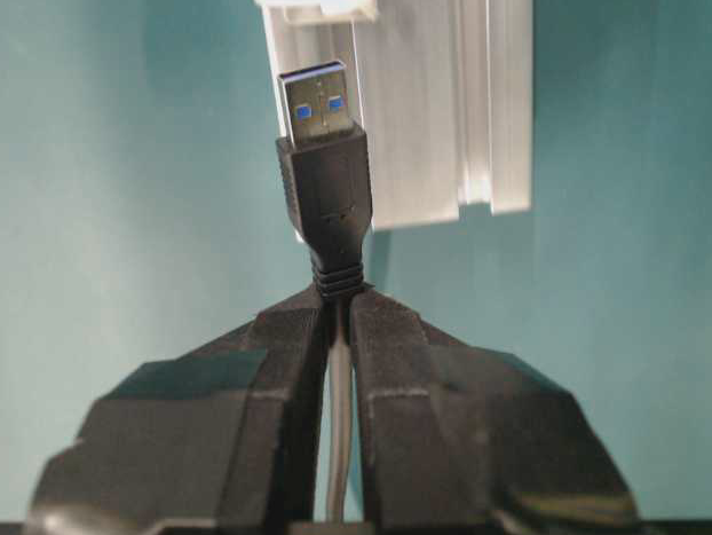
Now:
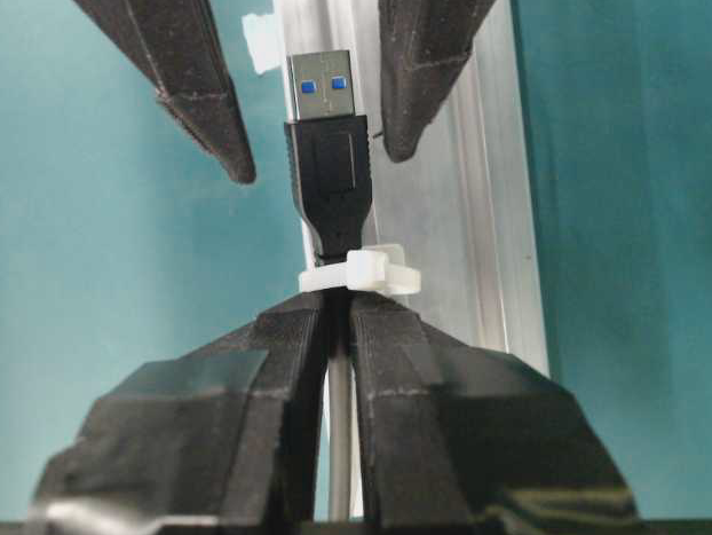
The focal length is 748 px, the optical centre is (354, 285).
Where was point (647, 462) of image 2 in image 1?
[615, 182]
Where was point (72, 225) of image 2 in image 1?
out of view
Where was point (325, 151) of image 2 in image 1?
moved
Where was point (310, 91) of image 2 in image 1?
moved
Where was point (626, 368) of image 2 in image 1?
[610, 82]
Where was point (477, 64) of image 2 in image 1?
out of view
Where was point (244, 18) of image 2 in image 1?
out of view
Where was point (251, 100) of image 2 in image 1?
out of view
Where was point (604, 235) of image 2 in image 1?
out of view
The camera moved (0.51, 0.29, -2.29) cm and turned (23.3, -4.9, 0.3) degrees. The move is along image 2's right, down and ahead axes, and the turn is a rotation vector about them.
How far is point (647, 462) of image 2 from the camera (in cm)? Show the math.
Match in image 1: (615, 182)
Lens distortion: small
Without the rotation = (615, 182) rotated by (-23.3, 4.9, -0.3) degrees = (699, 492)
Shift in x = 699 − 647 = 52 px
Pixels from centre = 699 − 354 = 345 px
Depth = (focal length × move right − pixels from centre × move ahead) / shift = (748 × 0.51 − 345 × (-2.29)) / 52 = (381.48 − (-790.05)) / 52 = 1171.53 / 52 = 22.5 cm
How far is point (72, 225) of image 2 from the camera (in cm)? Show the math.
Match in image 1: out of view, so can't triangulate
Depth ≈ 21.5 cm
